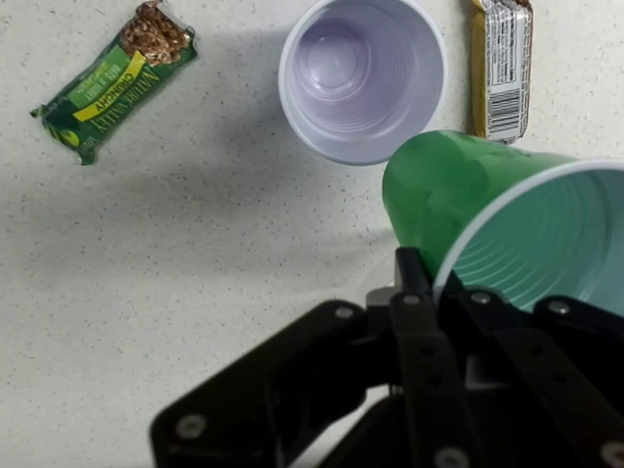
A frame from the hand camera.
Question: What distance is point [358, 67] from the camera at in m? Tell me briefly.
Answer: About 0.360 m.

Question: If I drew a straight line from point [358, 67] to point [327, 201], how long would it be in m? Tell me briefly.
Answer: Around 0.114 m.

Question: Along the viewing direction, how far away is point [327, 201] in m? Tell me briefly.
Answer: 0.415 m, roughly.

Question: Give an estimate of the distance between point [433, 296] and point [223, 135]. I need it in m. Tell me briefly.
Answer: Around 0.280 m.

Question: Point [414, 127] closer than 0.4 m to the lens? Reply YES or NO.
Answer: YES.

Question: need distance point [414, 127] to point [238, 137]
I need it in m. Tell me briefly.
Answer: Roughly 0.157 m.

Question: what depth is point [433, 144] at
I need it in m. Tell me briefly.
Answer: Point [433, 144] sits about 0.205 m away.

